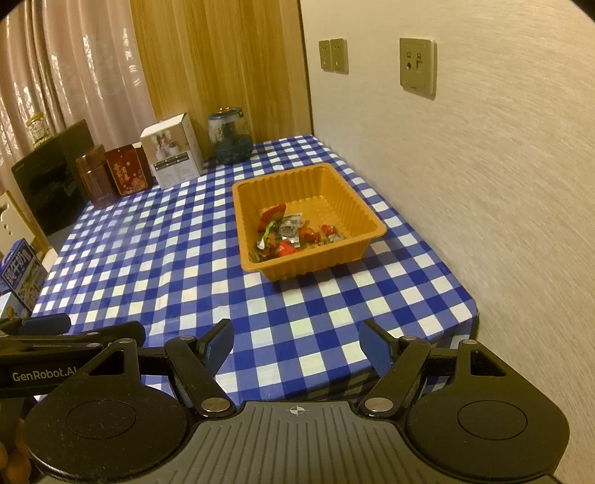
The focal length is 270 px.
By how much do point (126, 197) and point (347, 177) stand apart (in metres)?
0.68

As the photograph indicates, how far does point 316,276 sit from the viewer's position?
429 mm

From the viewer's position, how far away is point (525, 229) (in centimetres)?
23.4

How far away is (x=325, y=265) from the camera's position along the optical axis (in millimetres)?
427

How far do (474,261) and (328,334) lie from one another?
232 mm

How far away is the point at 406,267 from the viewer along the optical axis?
0.41 meters

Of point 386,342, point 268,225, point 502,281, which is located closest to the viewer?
point 386,342

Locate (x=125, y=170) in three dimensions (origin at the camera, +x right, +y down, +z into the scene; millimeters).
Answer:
(-526, -268, 706)

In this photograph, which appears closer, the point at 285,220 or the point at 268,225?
the point at 268,225

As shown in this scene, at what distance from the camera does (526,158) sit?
0.671 feet

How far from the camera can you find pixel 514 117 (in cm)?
19.8

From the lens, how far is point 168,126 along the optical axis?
0.64m

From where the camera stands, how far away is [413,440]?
44mm

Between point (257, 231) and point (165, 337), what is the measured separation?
0.25 meters

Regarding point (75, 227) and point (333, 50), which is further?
point (75, 227)

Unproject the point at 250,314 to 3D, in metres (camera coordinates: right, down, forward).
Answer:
(-0.066, 0.081, 0.391)

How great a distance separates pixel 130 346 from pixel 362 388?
328 millimetres

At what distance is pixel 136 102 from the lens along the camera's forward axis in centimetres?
129.0

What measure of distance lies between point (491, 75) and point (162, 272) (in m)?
0.60

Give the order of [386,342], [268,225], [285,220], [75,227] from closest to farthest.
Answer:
[386,342]
[268,225]
[285,220]
[75,227]

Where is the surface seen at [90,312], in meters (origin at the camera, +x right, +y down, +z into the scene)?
(-0.396, 0.106, 0.420)

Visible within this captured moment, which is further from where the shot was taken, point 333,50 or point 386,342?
point 333,50

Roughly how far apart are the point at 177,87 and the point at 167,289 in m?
0.64
